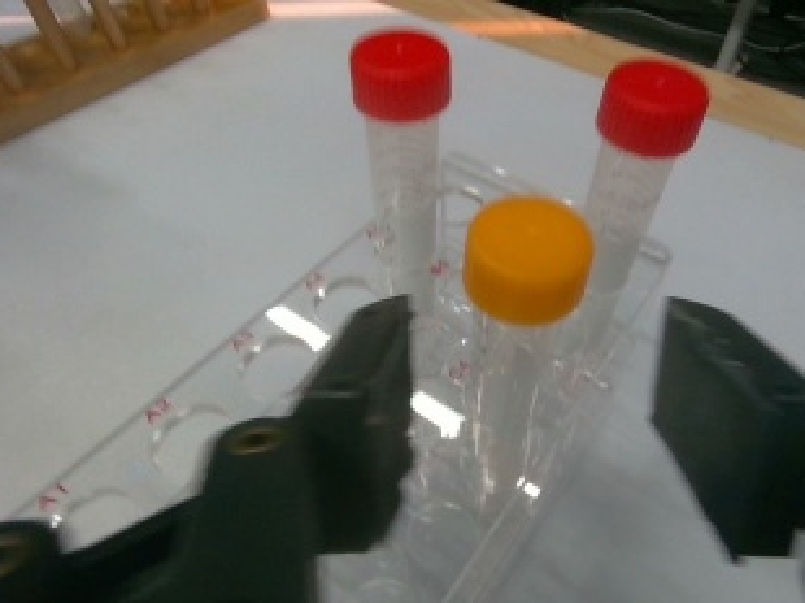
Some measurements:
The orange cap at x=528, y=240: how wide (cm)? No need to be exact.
Around 2 cm, I'd say.
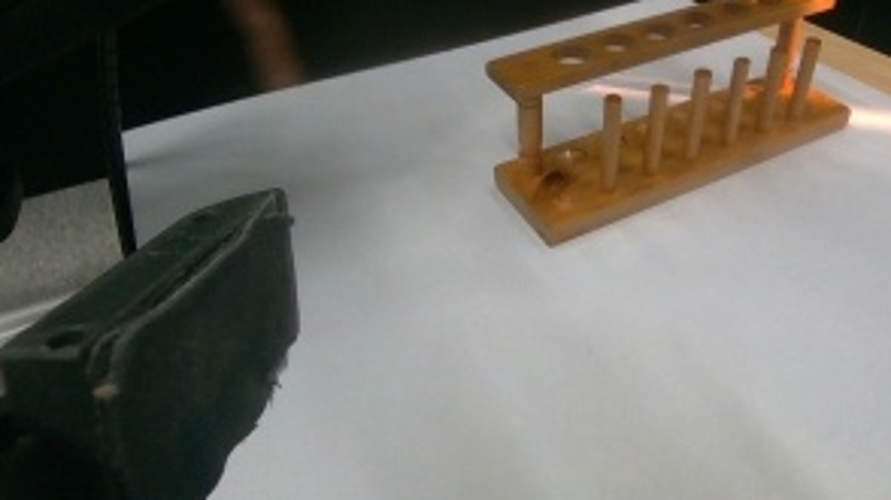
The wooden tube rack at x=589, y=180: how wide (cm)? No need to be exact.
Around 10 cm, I'd say.
